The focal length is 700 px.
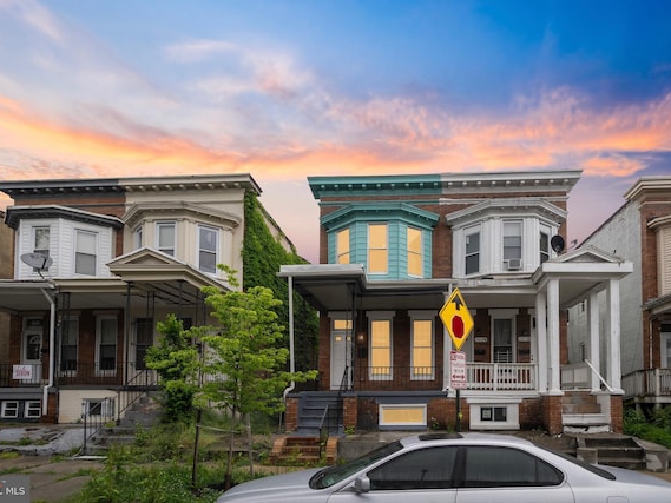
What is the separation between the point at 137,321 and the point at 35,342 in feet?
13.5

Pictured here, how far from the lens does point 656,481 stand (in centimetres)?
807

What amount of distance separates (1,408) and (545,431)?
1644 cm

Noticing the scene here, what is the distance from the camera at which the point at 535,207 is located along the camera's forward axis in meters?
22.6

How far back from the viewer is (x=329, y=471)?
8.61 meters

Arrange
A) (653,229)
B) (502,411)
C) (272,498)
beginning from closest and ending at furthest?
(272,498) < (502,411) < (653,229)

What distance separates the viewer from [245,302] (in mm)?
12284

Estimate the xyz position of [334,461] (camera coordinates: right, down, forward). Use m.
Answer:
(-0.03, 4.49, 15.06)

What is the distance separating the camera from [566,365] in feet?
72.5

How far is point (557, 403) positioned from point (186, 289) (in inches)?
438

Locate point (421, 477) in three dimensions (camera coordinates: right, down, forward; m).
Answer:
(0.95, 2.50, 7.78)

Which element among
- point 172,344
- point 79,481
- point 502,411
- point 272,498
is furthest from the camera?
point 502,411

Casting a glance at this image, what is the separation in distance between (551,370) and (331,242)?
8710 mm

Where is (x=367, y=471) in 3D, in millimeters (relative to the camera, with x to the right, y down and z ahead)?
(353, 2446, 7822)

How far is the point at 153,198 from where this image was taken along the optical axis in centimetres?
2547

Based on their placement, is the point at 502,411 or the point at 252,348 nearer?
the point at 252,348

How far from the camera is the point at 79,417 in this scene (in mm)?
21204

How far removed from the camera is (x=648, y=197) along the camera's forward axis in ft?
78.9

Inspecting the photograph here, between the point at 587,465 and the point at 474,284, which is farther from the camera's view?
the point at 474,284

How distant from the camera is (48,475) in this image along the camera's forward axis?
13990 mm

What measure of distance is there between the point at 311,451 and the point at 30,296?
38.7 feet

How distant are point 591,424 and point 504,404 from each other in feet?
7.83

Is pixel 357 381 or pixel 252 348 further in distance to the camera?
pixel 357 381
